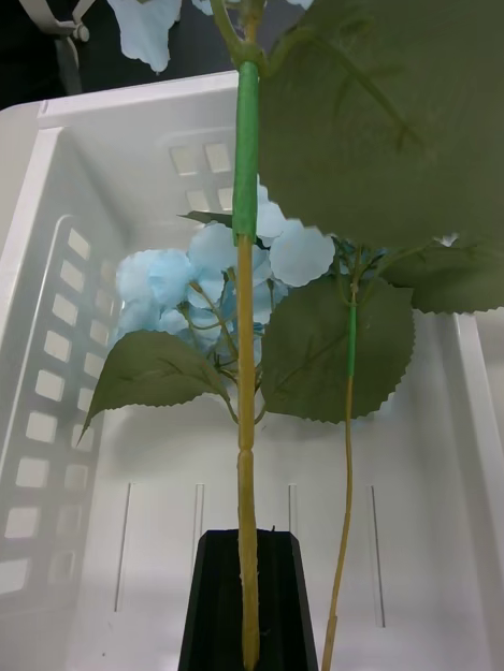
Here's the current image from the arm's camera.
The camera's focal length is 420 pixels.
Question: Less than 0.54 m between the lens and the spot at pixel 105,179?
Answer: yes

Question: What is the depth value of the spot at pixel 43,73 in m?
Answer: 0.84 m

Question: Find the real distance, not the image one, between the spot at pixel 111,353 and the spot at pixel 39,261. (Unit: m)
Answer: 0.07 m

